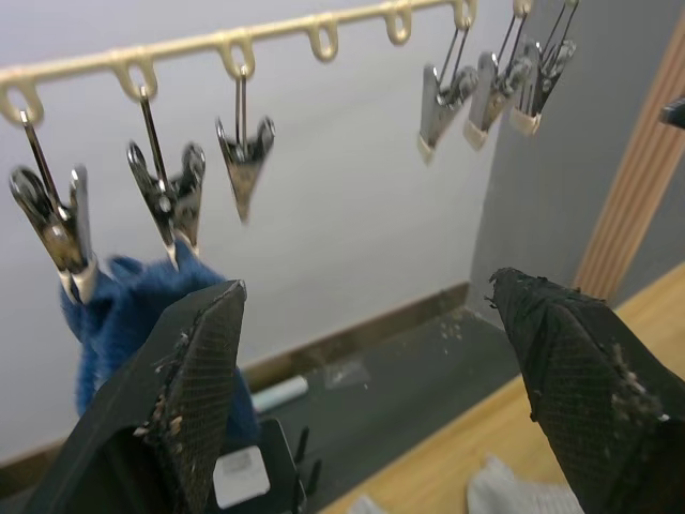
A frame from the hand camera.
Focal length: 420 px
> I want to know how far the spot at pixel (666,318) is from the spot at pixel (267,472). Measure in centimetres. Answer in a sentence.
The spot at pixel (666,318) and the spot at pixel (267,472) are 80.3 centimetres apart.
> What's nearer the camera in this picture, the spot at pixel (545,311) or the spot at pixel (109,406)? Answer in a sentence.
Between the spot at pixel (545,311) and the spot at pixel (109,406), the one that comes first in depth is the spot at pixel (109,406).
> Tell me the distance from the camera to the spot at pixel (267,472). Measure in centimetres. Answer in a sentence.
From the look of it, the spot at pixel (267,472) is 90.5 centimetres from the camera.
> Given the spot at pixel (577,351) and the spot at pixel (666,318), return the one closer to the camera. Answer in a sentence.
In the comparison between the spot at pixel (577,351) and the spot at pixel (666,318), the closer to the camera is the spot at pixel (577,351).
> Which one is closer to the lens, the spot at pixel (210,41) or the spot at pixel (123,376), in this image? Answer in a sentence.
In the depth comparison of the spot at pixel (210,41) and the spot at pixel (123,376), the closer one is the spot at pixel (123,376).
